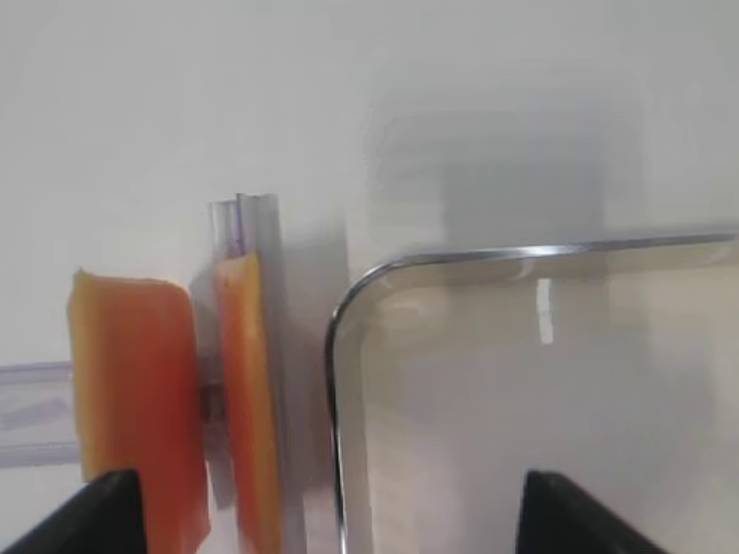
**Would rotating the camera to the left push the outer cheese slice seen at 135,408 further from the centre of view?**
No.

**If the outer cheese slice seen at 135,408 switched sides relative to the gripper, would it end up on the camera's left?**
No.

